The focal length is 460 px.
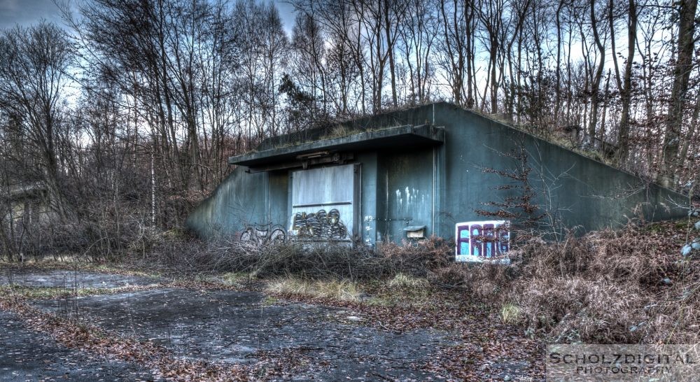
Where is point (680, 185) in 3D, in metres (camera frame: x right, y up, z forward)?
(6.47, 0.10, 9.07)

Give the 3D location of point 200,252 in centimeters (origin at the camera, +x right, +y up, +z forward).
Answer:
(-415, -170, 1284)

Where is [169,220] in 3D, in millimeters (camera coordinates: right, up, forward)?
(-7694, -1270, 19766)

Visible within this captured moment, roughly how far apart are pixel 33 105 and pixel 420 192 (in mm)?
16613

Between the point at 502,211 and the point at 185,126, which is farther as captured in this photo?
the point at 185,126

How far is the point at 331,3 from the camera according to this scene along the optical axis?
20547 mm

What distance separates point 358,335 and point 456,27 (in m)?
17.0

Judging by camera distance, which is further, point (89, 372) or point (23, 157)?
point (23, 157)

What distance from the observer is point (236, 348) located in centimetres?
489

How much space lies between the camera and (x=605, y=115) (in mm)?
15555

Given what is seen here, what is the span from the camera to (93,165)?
1864 cm

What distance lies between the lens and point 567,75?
60.2 ft

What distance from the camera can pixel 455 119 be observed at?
452 inches

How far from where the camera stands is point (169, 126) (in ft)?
66.8

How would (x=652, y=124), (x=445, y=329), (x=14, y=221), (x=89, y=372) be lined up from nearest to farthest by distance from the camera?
(x=89, y=372) → (x=445, y=329) → (x=652, y=124) → (x=14, y=221)

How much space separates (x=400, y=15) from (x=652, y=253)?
16.2 metres

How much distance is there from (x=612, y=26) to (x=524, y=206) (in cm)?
947

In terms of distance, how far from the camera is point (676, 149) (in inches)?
360

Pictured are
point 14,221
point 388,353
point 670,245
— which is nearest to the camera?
point 388,353

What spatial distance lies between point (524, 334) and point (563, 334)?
0.50m

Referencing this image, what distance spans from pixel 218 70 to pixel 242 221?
26.4 feet

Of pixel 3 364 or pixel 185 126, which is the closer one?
pixel 3 364

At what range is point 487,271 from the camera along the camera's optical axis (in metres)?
8.48
